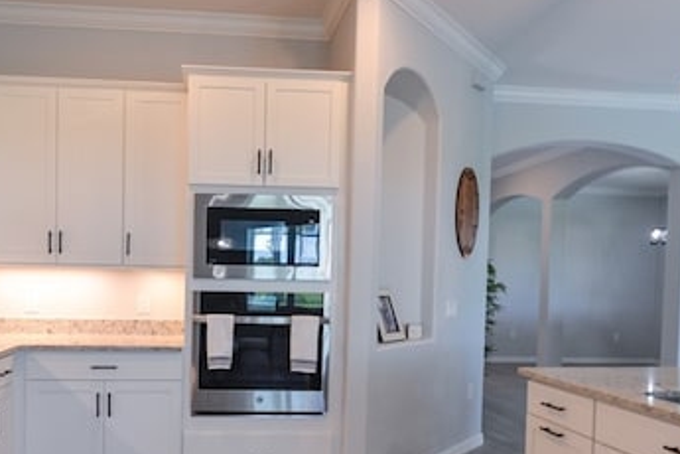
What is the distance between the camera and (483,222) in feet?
15.2

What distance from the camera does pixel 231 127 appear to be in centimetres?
327

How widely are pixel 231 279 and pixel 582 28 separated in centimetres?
291

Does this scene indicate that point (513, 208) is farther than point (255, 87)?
Yes

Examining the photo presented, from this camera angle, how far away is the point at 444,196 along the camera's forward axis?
411cm

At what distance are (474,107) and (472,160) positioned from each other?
15.2 inches

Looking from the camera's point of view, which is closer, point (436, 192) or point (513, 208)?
point (436, 192)

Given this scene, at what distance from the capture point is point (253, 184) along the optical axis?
3266mm

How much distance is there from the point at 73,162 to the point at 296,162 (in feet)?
4.48

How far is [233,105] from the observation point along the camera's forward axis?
329 centimetres

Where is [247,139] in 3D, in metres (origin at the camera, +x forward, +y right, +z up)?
(3.28, -0.54, 0.48)

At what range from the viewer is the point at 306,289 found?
10.7 ft

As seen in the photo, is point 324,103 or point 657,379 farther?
point 324,103

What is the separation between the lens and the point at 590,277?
1010cm

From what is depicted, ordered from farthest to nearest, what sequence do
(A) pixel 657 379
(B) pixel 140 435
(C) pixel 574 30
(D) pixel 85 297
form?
(C) pixel 574 30 → (D) pixel 85 297 → (B) pixel 140 435 → (A) pixel 657 379

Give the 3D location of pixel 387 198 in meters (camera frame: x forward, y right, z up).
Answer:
(4.11, 0.30, 0.18)

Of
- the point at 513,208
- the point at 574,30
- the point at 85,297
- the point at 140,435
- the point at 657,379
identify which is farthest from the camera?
the point at 513,208

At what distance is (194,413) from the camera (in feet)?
10.2

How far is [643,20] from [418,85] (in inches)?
58.9

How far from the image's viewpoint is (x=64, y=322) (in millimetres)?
3533

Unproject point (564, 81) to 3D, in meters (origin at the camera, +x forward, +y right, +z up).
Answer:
(5.29, 1.82, 1.17)

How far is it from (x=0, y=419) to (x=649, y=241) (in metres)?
10.1

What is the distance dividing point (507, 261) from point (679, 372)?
7.27 meters
